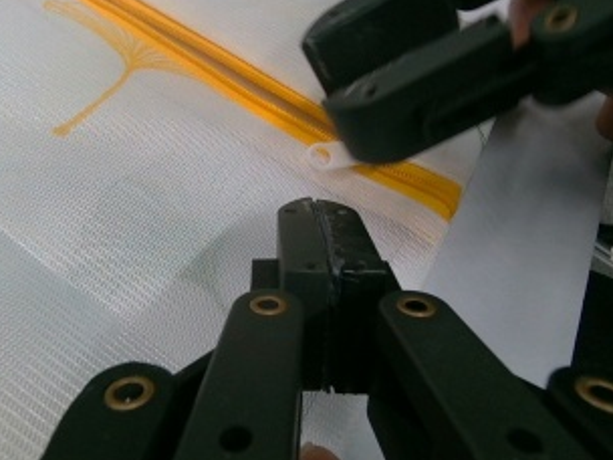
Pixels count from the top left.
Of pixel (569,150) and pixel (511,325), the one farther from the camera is pixel (569,150).
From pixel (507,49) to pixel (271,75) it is 6.7 cm.
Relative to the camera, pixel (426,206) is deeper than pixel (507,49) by 3.4 cm.
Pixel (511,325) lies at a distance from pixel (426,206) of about 3.9 cm.
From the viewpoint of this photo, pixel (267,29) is 14.5 cm away.
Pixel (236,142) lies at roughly 11.9 cm from the camera.
